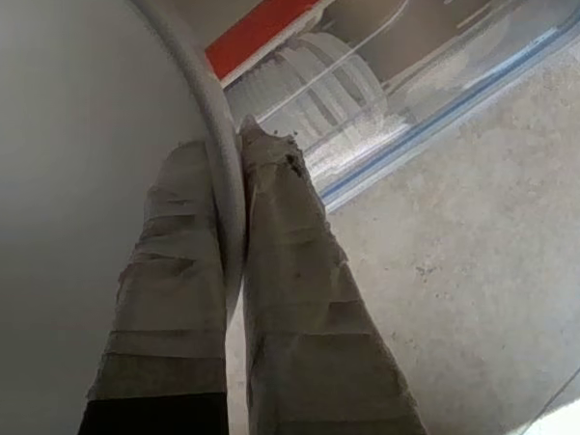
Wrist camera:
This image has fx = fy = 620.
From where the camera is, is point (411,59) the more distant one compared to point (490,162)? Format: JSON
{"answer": false}

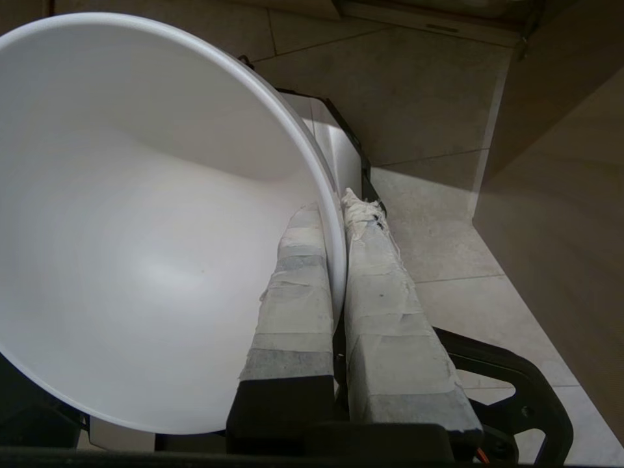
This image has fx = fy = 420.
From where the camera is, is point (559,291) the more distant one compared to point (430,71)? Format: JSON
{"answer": false}

